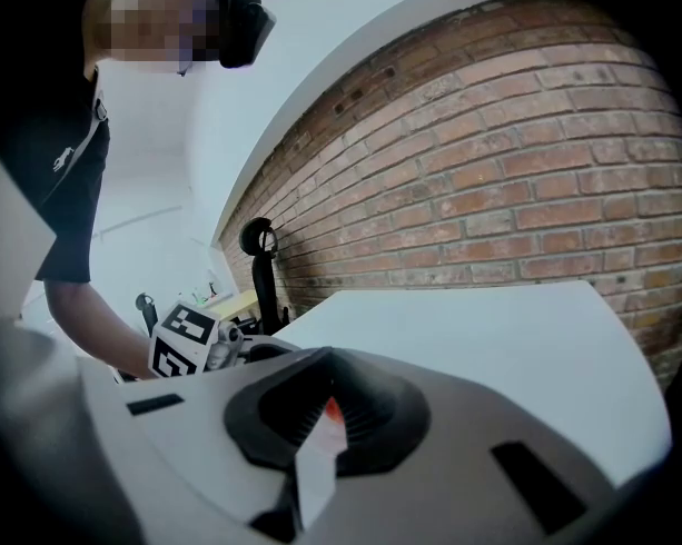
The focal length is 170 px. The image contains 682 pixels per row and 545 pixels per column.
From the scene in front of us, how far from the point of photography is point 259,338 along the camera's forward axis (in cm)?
22.7

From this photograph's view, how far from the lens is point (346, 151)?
453 millimetres

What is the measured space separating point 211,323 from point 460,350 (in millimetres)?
362

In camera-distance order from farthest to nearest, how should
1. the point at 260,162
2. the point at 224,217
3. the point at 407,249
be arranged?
the point at 224,217, the point at 260,162, the point at 407,249

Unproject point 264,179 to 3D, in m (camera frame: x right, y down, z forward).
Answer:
(-0.408, -0.491, 0.777)

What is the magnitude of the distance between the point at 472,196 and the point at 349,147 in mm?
370

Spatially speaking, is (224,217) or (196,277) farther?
(196,277)

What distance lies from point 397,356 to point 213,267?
2384 millimetres

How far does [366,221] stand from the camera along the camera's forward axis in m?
0.510

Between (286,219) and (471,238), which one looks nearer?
(471,238)

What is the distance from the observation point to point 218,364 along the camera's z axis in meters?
0.148

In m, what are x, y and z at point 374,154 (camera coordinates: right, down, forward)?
(0.094, -0.332, 0.407)

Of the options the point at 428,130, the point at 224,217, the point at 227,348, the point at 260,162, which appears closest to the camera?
the point at 227,348

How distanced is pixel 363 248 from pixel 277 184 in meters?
0.538

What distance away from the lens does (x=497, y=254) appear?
1.003 ft

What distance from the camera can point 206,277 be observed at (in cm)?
181.7

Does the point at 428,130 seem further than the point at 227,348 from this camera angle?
Yes

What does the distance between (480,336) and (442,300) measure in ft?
0.504

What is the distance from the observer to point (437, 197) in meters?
0.353

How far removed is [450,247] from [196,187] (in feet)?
7.860

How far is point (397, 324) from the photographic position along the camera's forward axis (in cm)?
37.1

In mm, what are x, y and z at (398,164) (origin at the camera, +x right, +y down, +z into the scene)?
(151, -282, 378)

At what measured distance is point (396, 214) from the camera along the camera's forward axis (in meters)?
0.439
